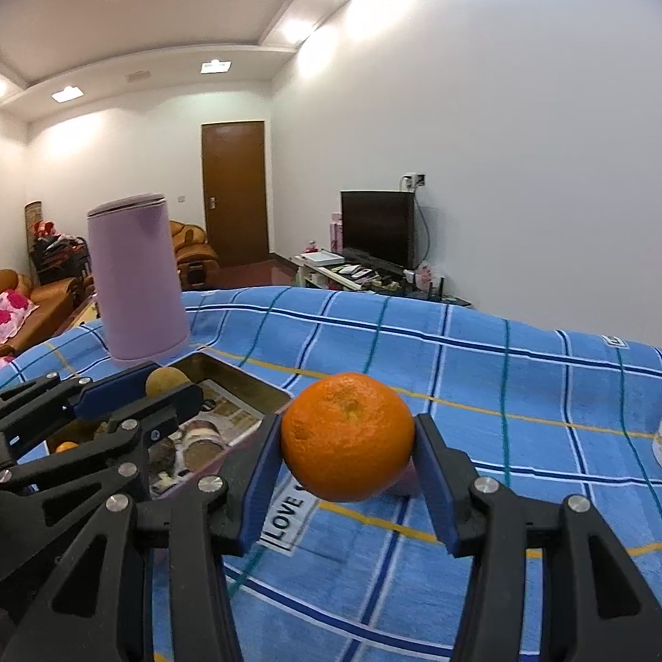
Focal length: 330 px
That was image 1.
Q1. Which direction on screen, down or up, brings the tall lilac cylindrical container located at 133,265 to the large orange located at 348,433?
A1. down

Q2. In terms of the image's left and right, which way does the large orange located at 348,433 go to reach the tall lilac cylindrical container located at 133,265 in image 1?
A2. left

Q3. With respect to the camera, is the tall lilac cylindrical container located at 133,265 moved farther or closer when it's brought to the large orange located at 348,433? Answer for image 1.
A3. closer

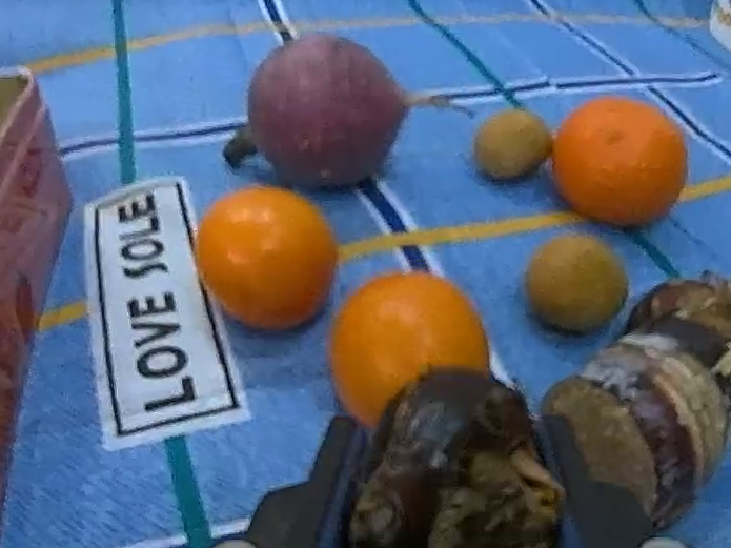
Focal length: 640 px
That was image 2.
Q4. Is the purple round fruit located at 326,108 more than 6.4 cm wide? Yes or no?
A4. no

